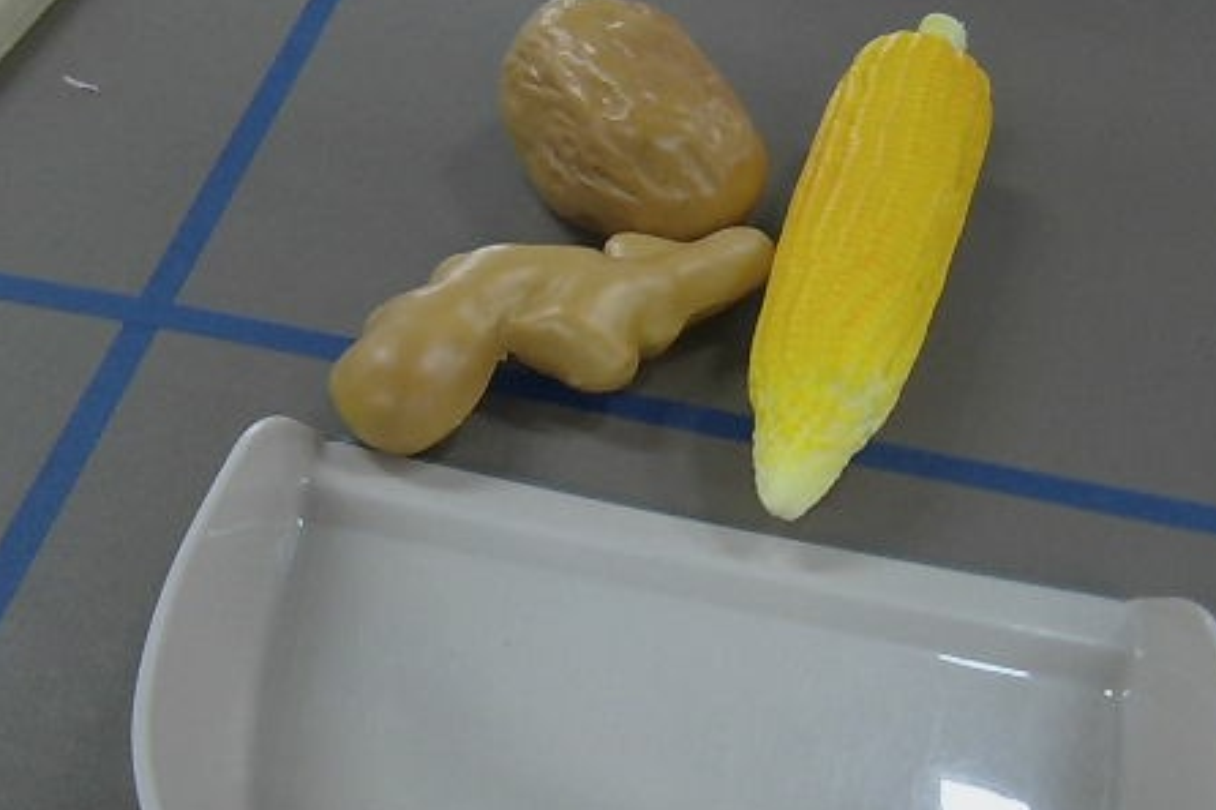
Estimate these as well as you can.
- I'd like the distance from the camera to the corn at column 890, row 173.
(a) 21.3 centimetres
(b) 35.0 centimetres
- b
- I need the width of the potato.
(a) 3.0 centimetres
(b) 6.2 centimetres
- b
- Find the depth of the potato.
(a) 11.8 centimetres
(b) 35.9 centimetres
(c) 20.5 centimetres
- b
